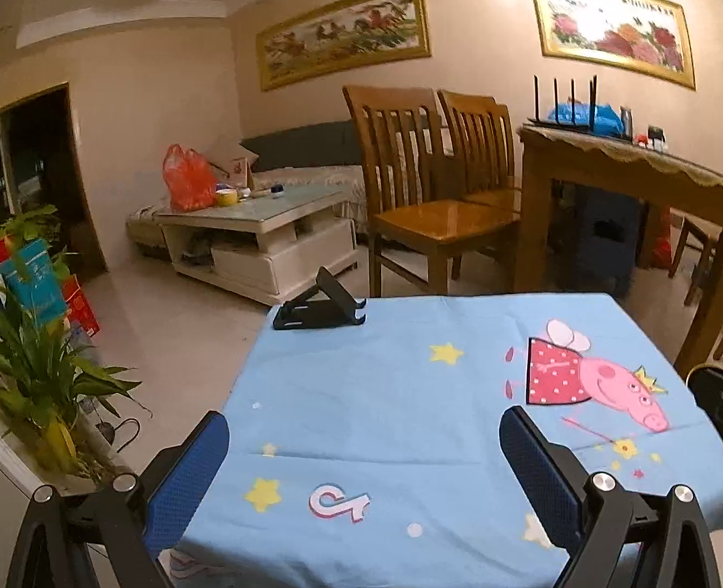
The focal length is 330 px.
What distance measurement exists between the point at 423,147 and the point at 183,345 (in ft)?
4.41

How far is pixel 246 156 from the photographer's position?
3162 millimetres

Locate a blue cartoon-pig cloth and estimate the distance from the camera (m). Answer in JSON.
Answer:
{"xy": [387, 406], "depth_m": 0.362}

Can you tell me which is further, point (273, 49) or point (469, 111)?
point (273, 49)

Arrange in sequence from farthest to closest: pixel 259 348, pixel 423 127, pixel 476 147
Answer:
pixel 476 147, pixel 423 127, pixel 259 348

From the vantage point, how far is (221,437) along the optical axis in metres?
0.10

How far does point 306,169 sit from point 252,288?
65.76 inches

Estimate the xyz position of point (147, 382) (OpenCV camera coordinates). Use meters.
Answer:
(-0.882, 0.345, 1.128)

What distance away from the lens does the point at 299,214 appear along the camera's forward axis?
144.1 cm

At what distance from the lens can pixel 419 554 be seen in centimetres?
20.7

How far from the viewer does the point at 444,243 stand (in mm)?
919

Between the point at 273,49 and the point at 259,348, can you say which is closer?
the point at 259,348

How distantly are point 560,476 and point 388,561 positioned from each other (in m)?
0.22

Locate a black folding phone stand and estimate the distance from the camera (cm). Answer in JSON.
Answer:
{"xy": [322, 306], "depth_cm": 53.9}

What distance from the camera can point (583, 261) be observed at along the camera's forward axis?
1362 mm

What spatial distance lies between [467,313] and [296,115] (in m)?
3.21

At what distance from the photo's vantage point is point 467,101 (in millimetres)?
1336

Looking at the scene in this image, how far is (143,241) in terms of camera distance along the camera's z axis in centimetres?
252.2

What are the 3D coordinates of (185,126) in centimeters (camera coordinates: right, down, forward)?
(-185.6, -182.0, 286.5)
